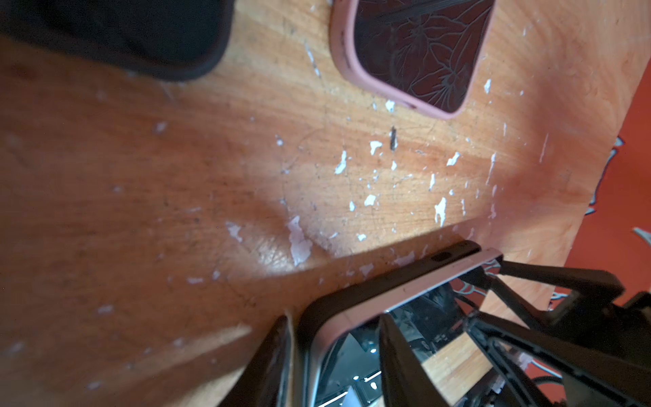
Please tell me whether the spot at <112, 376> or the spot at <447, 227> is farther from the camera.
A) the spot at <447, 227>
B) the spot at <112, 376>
A) the spot at <447, 227>
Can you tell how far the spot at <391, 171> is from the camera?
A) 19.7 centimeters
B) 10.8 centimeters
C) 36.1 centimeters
B) 10.8 centimeters
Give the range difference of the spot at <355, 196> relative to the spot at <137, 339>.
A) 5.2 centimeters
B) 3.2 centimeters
B) 3.2 centimeters
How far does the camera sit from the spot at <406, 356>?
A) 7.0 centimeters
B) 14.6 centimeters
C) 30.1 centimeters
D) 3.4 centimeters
A) 7.0 centimeters
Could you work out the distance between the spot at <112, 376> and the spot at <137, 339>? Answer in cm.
1.1 centimeters.
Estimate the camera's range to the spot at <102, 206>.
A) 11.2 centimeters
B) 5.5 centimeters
B) 5.5 centimeters
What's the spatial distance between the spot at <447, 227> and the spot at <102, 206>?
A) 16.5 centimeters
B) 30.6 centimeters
A) 16.5 centimeters
